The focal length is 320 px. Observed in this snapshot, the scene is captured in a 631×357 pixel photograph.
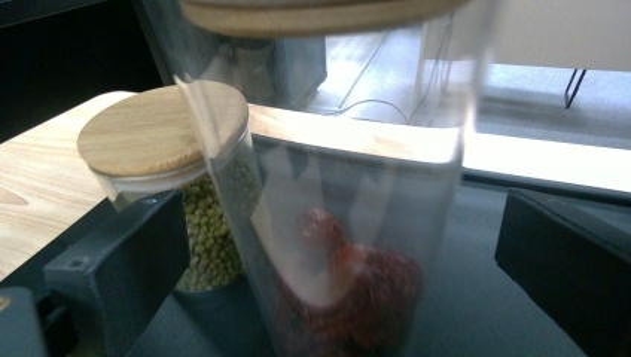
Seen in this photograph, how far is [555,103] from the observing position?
5.325ft

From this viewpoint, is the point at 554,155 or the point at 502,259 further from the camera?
the point at 554,155

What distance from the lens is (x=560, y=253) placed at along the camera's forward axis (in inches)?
2.85

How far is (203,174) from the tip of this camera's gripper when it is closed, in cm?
5.6

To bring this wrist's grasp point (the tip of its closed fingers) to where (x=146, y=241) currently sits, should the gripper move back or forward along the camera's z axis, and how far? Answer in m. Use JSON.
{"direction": "back", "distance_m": 0.041}

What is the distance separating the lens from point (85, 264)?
56mm

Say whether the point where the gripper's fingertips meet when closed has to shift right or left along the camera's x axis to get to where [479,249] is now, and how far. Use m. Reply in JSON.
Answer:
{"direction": "right", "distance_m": 0.081}

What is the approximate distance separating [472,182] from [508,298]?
85 mm

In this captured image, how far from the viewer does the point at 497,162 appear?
249mm

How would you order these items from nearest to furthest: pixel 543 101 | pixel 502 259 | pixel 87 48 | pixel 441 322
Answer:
pixel 502 259
pixel 441 322
pixel 87 48
pixel 543 101

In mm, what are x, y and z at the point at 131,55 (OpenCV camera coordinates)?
(-685, -458, 1202)

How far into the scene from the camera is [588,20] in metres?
1.030

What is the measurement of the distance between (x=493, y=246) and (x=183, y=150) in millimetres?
164

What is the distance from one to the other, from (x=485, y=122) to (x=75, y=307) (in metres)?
1.734

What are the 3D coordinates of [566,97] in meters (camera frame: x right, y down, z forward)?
(1.293, -0.415, 1.650)

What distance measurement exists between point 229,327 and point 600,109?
203.3 centimetres

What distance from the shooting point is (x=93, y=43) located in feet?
3.558

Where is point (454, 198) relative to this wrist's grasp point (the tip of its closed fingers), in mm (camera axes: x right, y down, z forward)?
(79, 6, 91)

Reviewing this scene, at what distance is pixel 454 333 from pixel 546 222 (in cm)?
8.9

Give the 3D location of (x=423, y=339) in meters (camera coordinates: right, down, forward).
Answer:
(0.048, 0.071, 0.142)

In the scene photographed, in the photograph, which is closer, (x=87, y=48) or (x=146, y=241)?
(x=146, y=241)

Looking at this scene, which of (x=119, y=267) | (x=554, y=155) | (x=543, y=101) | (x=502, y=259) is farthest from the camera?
(x=543, y=101)

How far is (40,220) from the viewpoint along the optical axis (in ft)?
0.775

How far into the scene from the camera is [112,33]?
3.706ft

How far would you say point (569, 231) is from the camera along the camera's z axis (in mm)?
70

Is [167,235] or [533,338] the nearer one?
[167,235]

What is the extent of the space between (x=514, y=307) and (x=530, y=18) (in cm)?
126.3
